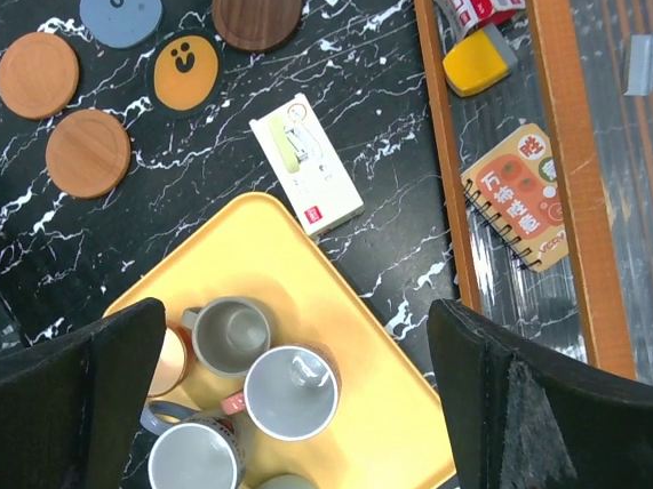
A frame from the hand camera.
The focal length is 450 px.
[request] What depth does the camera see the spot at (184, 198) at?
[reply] ~43.3 cm
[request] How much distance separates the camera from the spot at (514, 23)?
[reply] ~40.3 cm
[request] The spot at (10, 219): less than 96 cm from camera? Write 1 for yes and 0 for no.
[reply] 1
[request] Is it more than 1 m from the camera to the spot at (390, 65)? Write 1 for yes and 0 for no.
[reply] 0
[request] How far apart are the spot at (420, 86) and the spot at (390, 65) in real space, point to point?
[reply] ~3.4 cm
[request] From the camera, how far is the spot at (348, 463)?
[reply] ~39.3 cm
